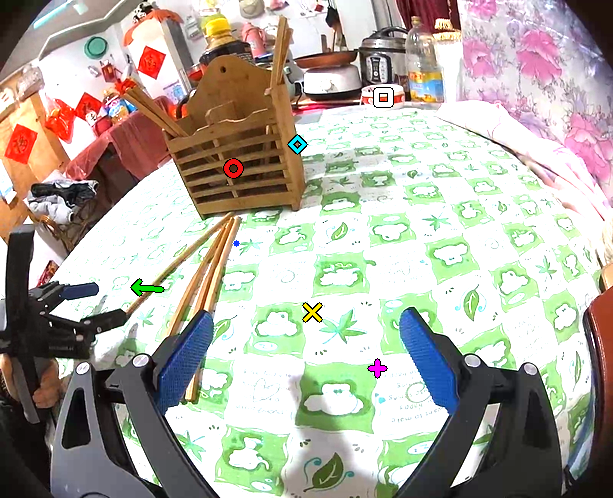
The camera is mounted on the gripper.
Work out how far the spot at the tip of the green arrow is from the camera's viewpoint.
22.4 centimeters.
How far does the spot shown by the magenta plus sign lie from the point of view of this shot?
12.3 centimeters.
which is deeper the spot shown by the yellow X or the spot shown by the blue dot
The spot shown by the blue dot.
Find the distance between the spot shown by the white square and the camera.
49.2 centimeters.
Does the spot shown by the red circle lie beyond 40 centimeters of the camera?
No.
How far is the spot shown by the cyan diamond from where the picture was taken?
27.1 centimeters.
